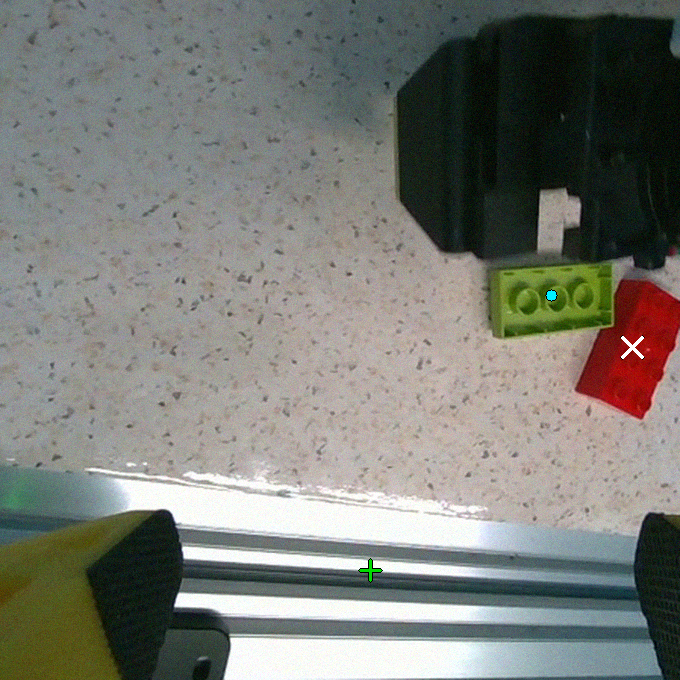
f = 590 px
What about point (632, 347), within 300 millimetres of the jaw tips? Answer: yes
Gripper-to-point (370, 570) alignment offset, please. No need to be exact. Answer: 17 millimetres to the left / 153 millimetres down
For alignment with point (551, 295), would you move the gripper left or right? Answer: right
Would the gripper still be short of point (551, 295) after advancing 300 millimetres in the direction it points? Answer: no
